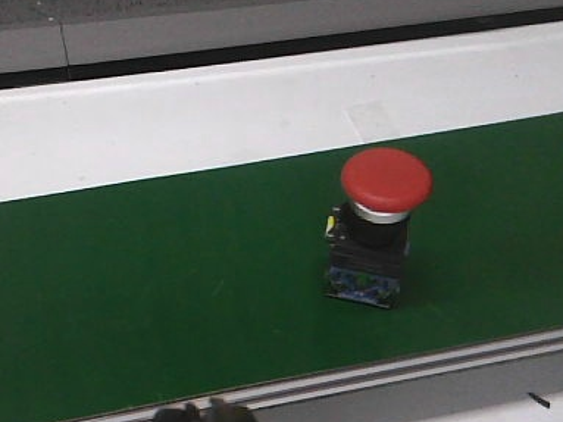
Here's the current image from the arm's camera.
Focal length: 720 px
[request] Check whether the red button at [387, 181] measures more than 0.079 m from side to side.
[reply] no
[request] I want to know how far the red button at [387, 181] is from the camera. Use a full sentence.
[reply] In this image, the depth of the red button at [387, 181] is roughly 31.7 cm.
